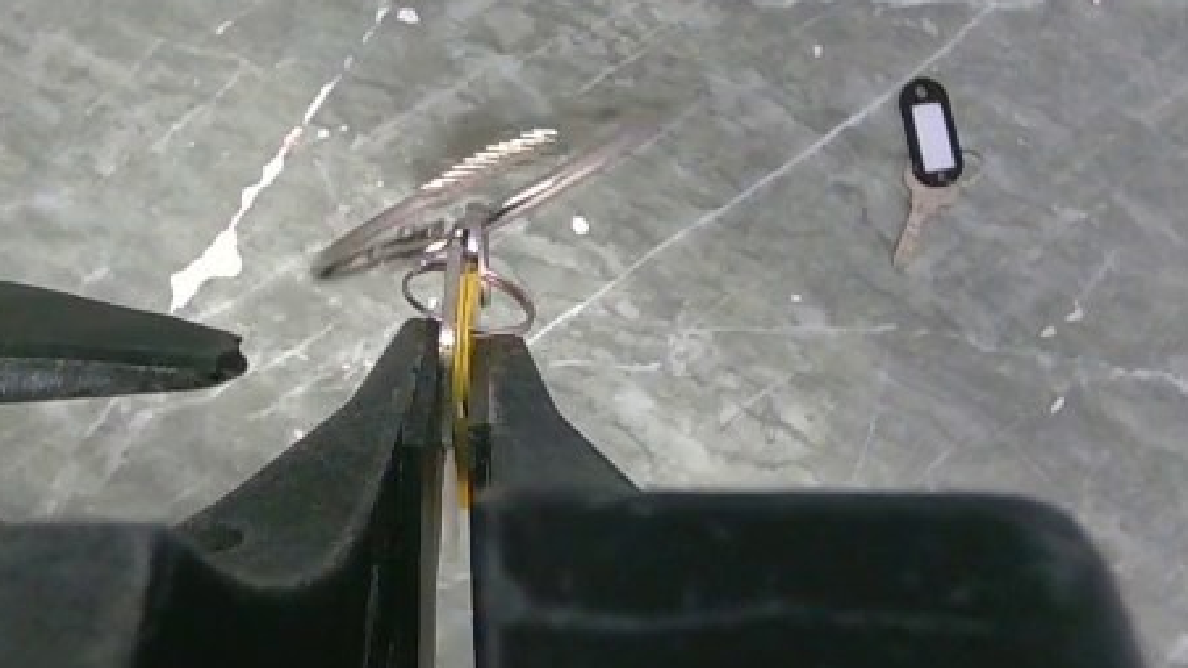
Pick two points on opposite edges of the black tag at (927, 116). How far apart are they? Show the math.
Physical span: about 4.7 cm
Opposite edges: (919, 79), (942, 184)
Span in the image = sqrt((942 - 919)^2 + (184 - 79)^2) = 107 px
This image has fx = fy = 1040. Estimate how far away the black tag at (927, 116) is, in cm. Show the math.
Distance from the camera = focal length * physical span / span in the image = 1040 * 4.7 / 107 = 45.7 cm
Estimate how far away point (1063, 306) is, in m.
0.455
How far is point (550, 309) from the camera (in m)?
0.425
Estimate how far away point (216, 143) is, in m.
0.413
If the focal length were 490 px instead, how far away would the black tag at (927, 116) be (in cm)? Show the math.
Distance from the camera = focal length * physical span / span in the image = 490 * 4.7 / 107 = 21.5 cm
